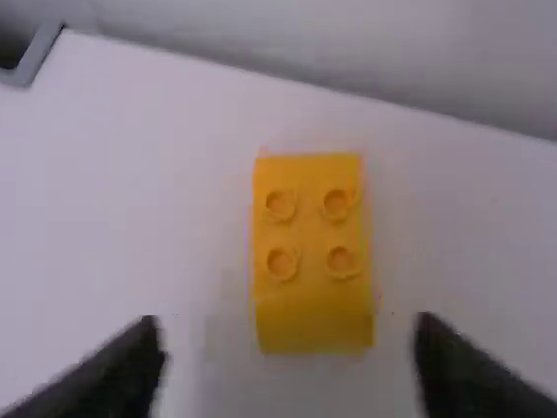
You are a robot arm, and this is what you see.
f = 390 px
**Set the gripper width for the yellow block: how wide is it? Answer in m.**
0.031 m

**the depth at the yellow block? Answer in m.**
0.103 m

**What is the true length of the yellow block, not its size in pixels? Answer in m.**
0.057 m

